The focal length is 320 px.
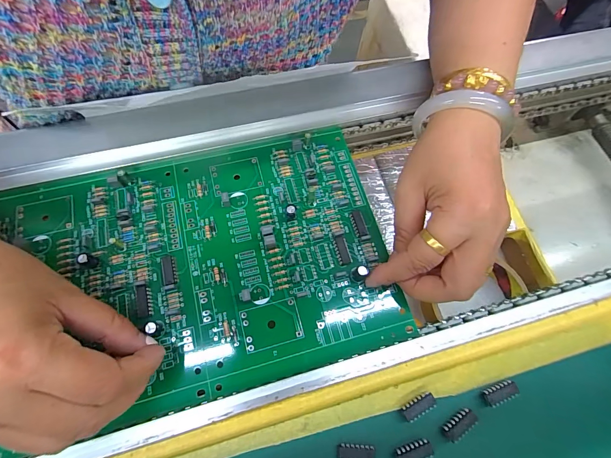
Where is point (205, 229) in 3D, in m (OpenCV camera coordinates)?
(-0.069, 0.000, 0.223)

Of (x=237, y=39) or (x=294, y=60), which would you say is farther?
(x=294, y=60)

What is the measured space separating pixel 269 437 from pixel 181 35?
224mm

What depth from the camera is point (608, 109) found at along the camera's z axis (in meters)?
0.40

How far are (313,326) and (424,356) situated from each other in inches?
2.69

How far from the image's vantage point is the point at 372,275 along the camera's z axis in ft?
0.67

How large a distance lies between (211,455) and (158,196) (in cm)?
16.4

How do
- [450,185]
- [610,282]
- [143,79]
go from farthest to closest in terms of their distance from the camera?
[610,282], [143,79], [450,185]

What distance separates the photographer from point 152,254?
8.50 inches

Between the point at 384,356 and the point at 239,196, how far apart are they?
0.473 ft

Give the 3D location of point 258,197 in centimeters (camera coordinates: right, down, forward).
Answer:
(-3.4, -2.3, 23.5)

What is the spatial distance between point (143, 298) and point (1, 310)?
0.07 m

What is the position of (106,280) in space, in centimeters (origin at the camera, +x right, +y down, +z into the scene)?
(-12.8, 3.3, 20.8)

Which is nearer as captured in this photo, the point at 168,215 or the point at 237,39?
the point at 237,39

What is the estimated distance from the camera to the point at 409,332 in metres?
0.21

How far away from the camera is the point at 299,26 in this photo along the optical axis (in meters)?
0.21

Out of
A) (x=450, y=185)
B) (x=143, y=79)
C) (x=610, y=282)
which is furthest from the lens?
(x=610, y=282)

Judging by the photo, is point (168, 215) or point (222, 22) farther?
point (168, 215)

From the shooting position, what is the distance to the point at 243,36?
0.20 meters

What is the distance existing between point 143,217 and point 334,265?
13.7cm

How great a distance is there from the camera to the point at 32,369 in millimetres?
128

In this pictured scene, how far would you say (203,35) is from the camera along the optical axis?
18.6 cm

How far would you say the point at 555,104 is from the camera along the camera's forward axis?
32.2 cm
